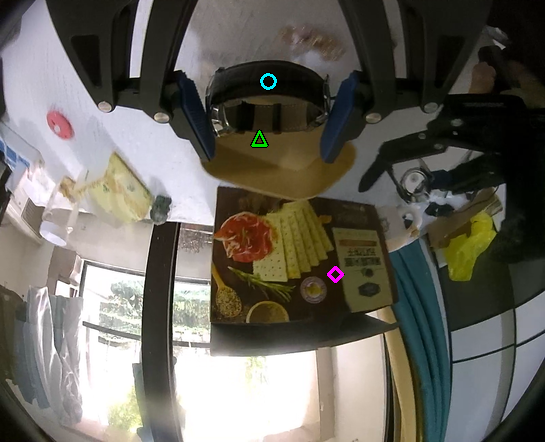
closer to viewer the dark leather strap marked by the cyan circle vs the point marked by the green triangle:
dark leather strap marked by the cyan circle
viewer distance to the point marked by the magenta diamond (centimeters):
30
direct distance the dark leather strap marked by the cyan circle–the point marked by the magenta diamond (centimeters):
29
